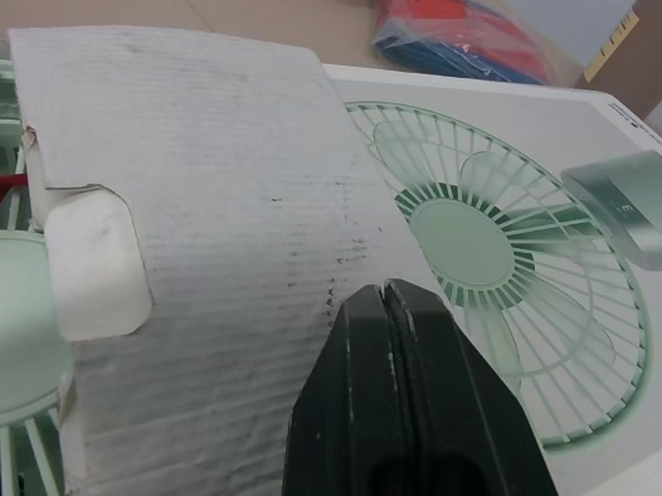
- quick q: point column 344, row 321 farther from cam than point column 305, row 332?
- No.
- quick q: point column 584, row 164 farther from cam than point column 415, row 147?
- Yes.
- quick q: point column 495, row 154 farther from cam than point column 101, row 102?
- Yes.
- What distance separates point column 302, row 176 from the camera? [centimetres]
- It's about 12 cm away.
